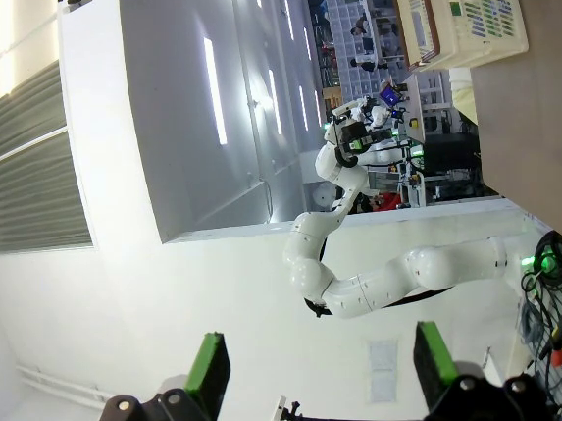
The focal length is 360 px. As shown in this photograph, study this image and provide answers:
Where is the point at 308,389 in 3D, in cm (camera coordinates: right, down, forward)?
(17.6, 121.0, 220.0)

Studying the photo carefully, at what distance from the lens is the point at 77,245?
2518 mm

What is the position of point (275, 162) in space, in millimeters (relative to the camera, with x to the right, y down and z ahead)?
(-78, -617, 4543)

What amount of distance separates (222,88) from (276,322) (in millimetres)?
2290

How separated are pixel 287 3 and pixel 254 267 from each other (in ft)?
16.211

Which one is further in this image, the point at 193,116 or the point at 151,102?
the point at 193,116

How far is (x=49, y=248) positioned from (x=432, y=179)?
360.4cm

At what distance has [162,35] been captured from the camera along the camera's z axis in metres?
2.417

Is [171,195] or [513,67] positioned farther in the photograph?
[171,195]

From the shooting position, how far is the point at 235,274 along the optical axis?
2.132m

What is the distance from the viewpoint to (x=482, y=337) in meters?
1.811

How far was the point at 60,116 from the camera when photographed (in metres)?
2.394

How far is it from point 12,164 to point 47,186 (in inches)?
23.53

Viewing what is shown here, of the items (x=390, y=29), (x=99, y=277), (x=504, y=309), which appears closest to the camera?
(x=504, y=309)

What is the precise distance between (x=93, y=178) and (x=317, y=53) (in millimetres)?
5499

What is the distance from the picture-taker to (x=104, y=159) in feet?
7.263

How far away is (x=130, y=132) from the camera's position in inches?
83.61

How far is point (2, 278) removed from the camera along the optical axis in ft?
9.324

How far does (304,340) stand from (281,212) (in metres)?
2.571

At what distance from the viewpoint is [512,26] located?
1.638 feet

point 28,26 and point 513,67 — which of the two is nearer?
point 513,67

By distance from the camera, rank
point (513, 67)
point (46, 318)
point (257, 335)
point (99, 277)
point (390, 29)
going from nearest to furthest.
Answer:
1. point (513, 67)
2. point (257, 335)
3. point (99, 277)
4. point (46, 318)
5. point (390, 29)

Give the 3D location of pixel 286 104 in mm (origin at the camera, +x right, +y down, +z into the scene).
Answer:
(77, -1561, 5086)
